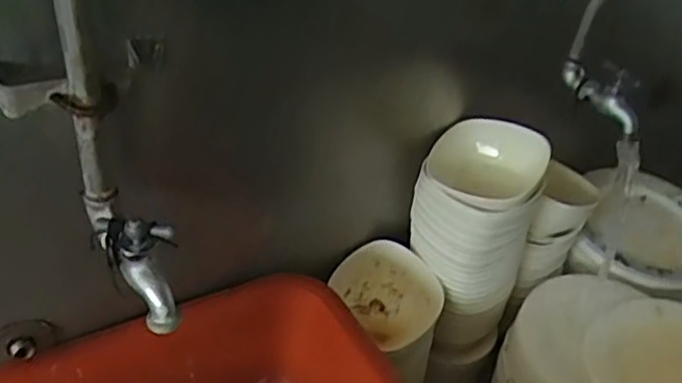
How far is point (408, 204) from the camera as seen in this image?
866 mm

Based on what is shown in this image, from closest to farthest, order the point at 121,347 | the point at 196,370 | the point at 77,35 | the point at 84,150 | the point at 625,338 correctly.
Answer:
the point at 77,35
the point at 84,150
the point at 121,347
the point at 196,370
the point at 625,338

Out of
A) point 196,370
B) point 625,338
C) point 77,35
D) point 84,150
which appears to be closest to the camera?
point 77,35

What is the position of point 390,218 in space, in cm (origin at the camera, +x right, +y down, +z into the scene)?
(6.5, 3.5, 88.2)

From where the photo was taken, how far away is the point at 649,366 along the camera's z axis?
31.91 inches

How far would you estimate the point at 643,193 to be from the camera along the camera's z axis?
3.462 feet

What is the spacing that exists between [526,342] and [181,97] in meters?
0.496

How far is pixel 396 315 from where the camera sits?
0.853 meters

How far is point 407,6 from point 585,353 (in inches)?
19.27

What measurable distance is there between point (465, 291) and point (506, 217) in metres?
0.133

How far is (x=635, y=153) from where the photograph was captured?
75.3cm

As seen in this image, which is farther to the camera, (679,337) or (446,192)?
(679,337)

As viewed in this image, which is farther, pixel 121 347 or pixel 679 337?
pixel 679 337

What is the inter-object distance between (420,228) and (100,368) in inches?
15.40

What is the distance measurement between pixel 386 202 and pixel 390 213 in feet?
0.055

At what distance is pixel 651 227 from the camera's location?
3.290 feet

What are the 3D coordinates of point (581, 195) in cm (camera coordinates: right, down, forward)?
(34.6, 0.5, 96.3)

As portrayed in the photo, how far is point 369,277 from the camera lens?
86.7cm

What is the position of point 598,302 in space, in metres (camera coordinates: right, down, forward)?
(0.331, 0.143, 0.865)

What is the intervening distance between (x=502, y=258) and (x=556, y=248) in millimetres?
154

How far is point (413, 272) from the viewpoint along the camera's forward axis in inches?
33.62

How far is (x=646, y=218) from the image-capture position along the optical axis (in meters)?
1.018

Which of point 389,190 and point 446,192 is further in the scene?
point 389,190
